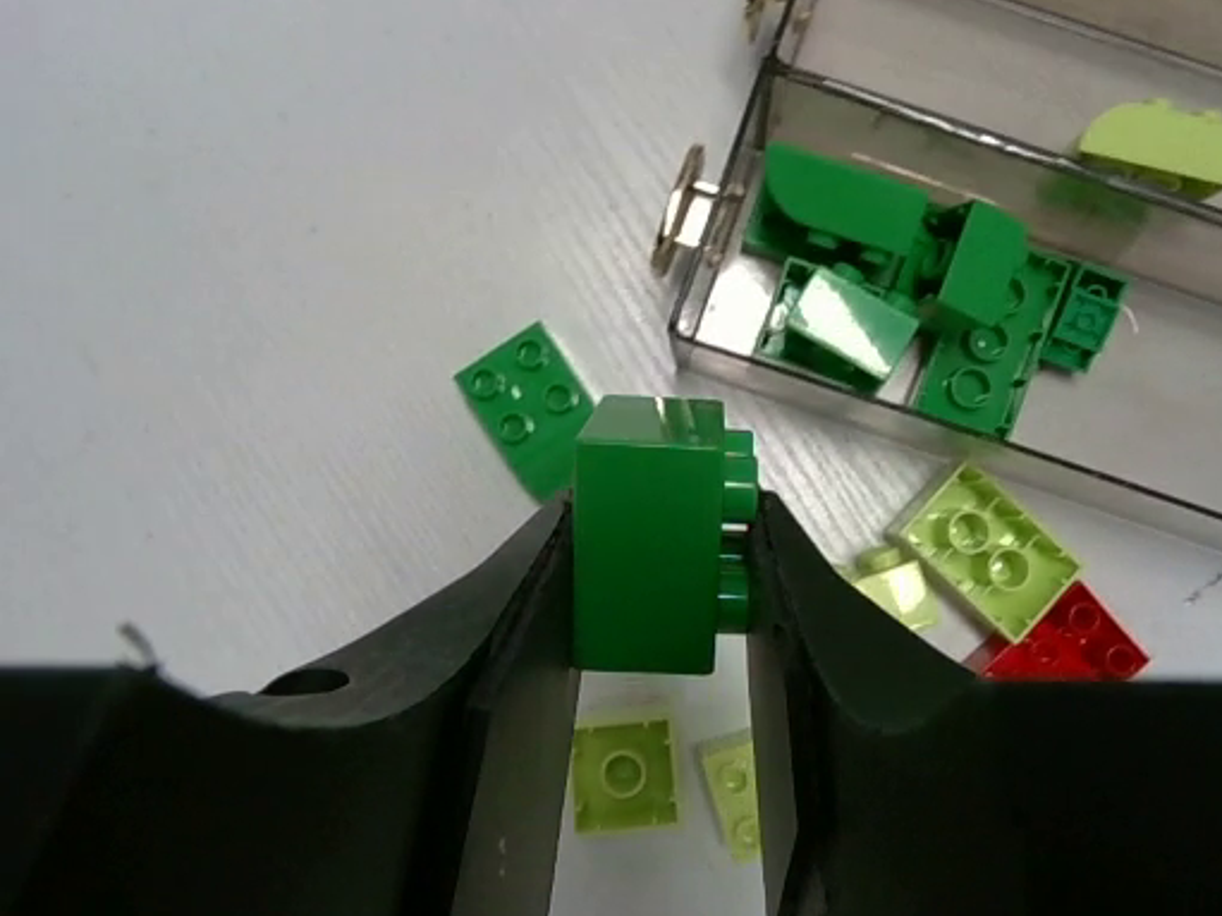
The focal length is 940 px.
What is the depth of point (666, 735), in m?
0.27
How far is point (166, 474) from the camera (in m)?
0.30
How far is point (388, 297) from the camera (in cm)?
30.6
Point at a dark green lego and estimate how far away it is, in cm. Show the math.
Position in the image: (529, 400)
Endpoints: (493, 442), (580, 384)
Span in the image = √((580 − 493)² + (442 − 384)²) = 105 px
Actual span ≈ 3.1 cm
Distance = focal length × actual span ÷ span in the image = 940 × 3.1 ÷ 105 = 27.8 cm
